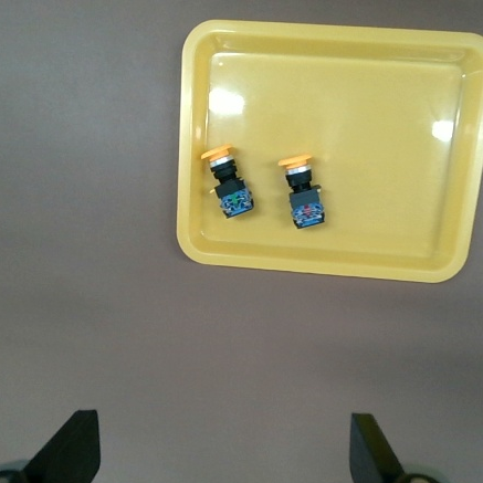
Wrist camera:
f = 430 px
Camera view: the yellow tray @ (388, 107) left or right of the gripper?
right
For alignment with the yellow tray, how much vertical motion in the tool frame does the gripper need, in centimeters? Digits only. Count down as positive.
-20.1
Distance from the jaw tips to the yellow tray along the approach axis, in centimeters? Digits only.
34.1
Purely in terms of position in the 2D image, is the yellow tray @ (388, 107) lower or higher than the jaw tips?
higher
